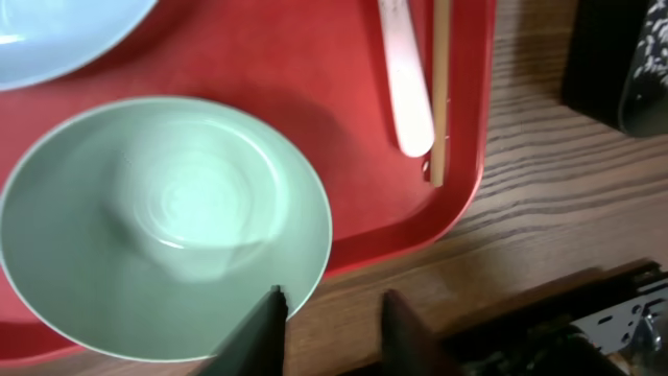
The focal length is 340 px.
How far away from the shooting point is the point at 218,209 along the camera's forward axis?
0.179 m

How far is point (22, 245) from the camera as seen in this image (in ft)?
0.409

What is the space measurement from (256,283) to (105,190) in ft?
0.277

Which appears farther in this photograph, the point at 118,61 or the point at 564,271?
the point at 564,271

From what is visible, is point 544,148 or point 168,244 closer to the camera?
point 168,244

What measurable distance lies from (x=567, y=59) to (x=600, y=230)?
0.160 metres

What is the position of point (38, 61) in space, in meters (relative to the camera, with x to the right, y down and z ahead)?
(-0.114, -0.049, 0.129)

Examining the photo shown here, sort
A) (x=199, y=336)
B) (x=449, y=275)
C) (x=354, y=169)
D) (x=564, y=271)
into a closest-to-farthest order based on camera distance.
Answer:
(x=199, y=336) < (x=354, y=169) < (x=449, y=275) < (x=564, y=271)

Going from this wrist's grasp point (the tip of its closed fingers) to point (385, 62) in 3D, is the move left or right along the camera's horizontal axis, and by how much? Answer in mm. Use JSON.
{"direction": "right", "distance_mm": 27}

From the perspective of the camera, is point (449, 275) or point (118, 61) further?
point (449, 275)

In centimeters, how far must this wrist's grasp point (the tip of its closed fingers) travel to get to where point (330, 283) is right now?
13.2

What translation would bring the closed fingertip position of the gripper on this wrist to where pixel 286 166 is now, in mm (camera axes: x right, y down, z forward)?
(-23, -45, 74)

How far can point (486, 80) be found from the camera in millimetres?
171

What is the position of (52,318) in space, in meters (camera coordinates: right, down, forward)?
(-0.113, 0.052, 0.135)

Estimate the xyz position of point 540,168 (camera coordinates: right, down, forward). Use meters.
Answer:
(0.144, -0.014, 0.235)

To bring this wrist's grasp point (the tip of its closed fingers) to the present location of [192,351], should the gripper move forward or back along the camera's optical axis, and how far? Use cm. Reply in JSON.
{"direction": "forward", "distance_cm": 6.5}

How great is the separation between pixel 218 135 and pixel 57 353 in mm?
140

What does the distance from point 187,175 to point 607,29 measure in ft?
0.760

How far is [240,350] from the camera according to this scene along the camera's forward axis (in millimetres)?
62

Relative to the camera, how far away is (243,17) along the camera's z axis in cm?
14.8

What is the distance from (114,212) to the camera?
159 mm

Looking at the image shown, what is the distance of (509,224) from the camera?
249 mm

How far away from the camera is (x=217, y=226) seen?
18.2cm

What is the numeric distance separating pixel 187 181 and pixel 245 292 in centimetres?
6.6

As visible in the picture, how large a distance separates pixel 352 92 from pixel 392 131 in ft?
0.108

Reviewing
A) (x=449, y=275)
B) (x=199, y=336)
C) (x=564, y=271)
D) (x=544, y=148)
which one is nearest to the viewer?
(x=199, y=336)

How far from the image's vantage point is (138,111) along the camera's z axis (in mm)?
133
